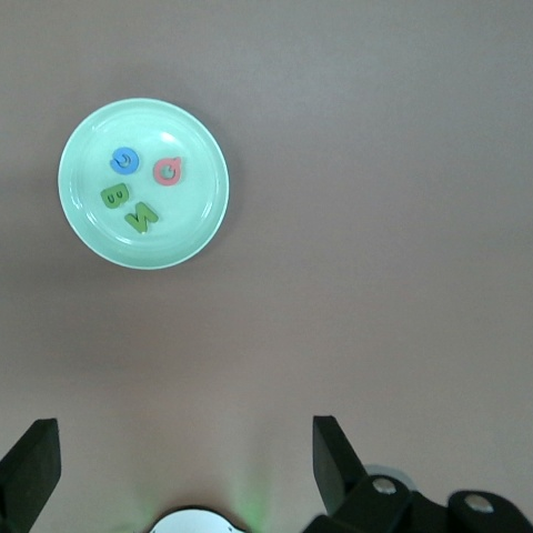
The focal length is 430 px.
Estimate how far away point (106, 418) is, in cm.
63.4
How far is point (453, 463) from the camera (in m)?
0.68
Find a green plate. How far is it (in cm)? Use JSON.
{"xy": [143, 178], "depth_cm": 52.0}
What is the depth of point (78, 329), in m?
0.59
